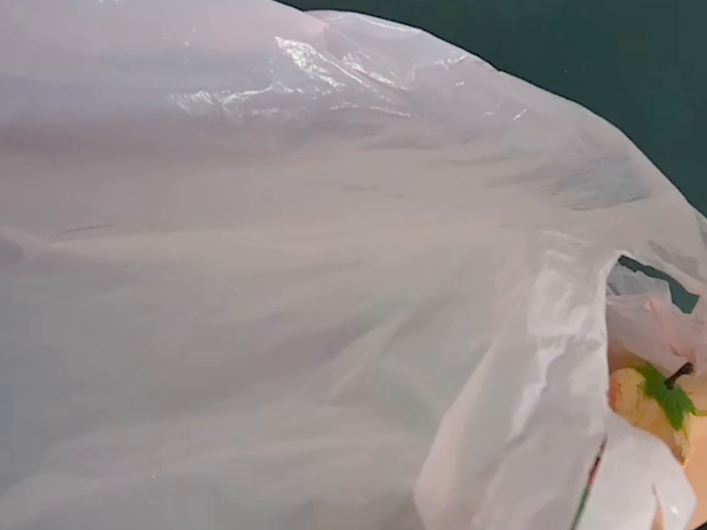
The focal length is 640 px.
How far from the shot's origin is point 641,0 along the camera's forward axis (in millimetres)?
441

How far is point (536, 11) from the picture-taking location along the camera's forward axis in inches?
16.19

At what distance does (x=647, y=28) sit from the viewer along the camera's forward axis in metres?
0.436

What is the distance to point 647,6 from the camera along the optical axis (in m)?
0.441

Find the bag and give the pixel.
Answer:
[78, 340]
